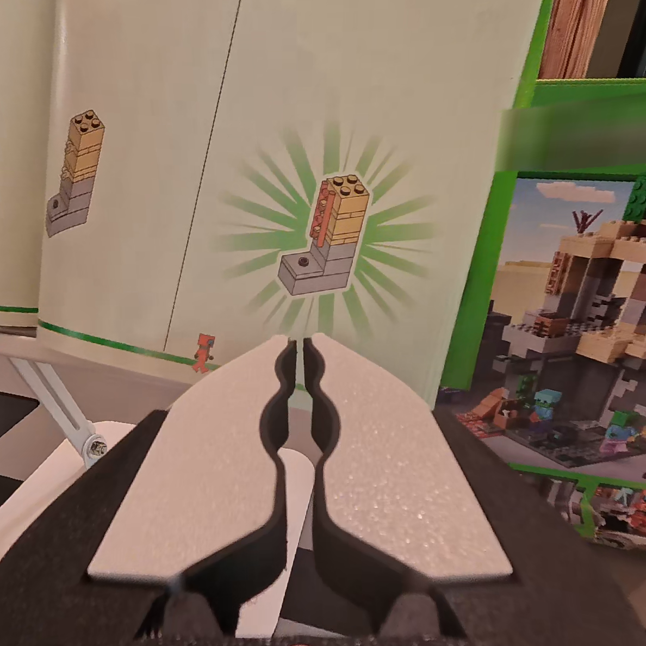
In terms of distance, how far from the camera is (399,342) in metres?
0.166

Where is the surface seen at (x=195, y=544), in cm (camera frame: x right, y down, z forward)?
(-2.0, 3.4, 6.3)

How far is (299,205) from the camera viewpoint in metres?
0.161

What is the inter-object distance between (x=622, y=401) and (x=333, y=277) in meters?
0.197

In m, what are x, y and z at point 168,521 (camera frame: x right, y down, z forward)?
(-0.025, 0.033, 0.067)

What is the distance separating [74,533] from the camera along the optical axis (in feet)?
0.211

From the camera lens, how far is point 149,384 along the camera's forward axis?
448 millimetres

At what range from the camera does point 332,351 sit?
11.6cm

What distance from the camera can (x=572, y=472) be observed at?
0.276 metres

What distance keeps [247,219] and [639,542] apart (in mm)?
318

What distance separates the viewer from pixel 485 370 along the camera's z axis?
26.1 centimetres

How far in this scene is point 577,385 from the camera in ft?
0.833

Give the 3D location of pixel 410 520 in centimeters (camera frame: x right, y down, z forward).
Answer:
(1.4, 3.3, 6.9)

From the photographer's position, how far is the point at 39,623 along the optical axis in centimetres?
5.2
